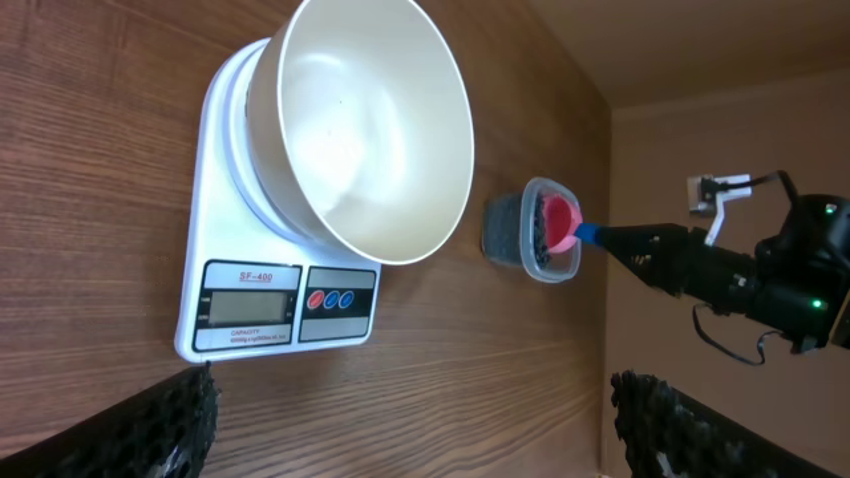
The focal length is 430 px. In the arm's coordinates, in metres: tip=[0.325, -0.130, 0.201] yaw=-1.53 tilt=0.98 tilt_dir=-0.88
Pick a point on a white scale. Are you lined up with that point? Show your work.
White scale: pixel (279, 290)
Where the gripper would land, going straight down: (119, 315)
Error right in the image ~ 0.087 m
Error up in the image ~ 0.012 m
Image right, in the arm's axes = (cos(yaw), sin(yaw)) = (cos(-1.53), sin(-1.53)) = (0.041, -0.999)
Image up, in the arm's axes = (-sin(yaw), cos(yaw)) = (0.999, 0.041)
Move = error right * image right + error up * image up = 0.087 * (0.041, -0.999) + 0.012 * (0.999, 0.041) = (0.016, -0.086) m
New position = tip + move = (0.325, -0.130) + (0.016, -0.086) = (0.341, -0.216) m
Length of the move = sqrt(0.016**2 + (-0.086)**2) = 0.087 m
Lined up (within 0.02 m)? 0.087 >= 0.02, so no
